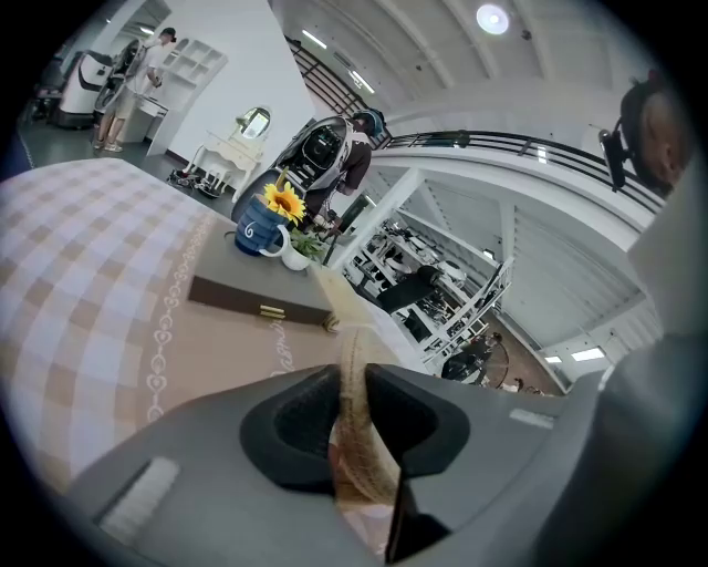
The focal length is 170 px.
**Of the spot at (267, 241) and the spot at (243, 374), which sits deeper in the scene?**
The spot at (267, 241) sits farther back.

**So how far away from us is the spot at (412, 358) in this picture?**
Somewhere near 556 millimeters.

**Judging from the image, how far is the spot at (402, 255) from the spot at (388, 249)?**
Estimated: 320 millimeters.

